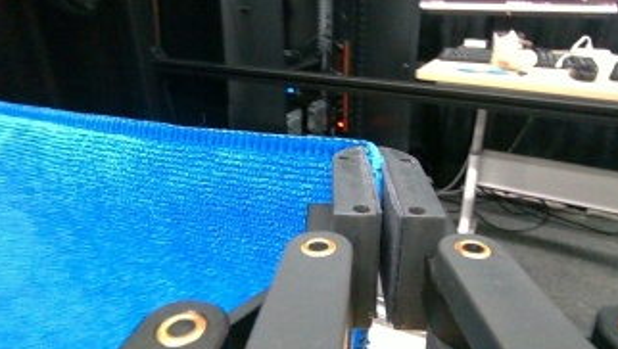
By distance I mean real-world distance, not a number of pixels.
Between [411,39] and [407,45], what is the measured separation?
36 millimetres

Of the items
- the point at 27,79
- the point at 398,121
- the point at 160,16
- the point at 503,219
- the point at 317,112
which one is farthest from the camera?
the point at 317,112

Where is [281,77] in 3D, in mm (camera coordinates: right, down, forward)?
(-75, -268, 1156)

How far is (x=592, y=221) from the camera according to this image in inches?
67.39

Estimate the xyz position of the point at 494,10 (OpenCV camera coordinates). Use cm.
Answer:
(58.6, -51.9, 126.9)

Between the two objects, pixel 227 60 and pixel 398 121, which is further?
pixel 398 121

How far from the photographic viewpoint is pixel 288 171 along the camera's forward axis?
135 mm

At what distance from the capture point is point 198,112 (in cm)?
148.9

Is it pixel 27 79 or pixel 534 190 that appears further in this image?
pixel 534 190

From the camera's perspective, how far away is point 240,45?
1.44 meters

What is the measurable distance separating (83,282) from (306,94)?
1.73 m

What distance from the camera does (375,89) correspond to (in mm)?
1019

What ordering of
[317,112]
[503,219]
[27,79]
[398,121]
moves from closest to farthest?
[27,79] < [398,121] < [503,219] < [317,112]

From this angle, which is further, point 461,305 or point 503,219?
point 503,219

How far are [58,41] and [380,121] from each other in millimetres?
1164

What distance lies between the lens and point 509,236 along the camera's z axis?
1646 mm

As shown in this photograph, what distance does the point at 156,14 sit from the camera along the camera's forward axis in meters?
1.39

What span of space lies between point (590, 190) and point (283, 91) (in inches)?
44.32

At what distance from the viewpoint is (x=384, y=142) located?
67.67 inches

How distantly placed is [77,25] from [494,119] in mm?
1519

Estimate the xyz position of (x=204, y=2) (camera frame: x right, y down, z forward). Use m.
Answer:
(-0.333, -0.551, 1.352)

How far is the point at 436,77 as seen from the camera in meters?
1.07

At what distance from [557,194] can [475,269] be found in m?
1.61
